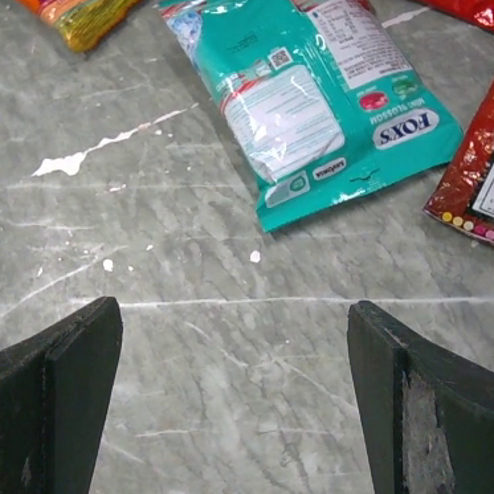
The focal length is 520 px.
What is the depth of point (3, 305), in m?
0.34
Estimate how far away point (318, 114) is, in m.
0.31
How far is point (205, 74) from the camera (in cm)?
33.1
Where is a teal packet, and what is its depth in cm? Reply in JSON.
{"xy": [333, 118], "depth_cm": 30.9}
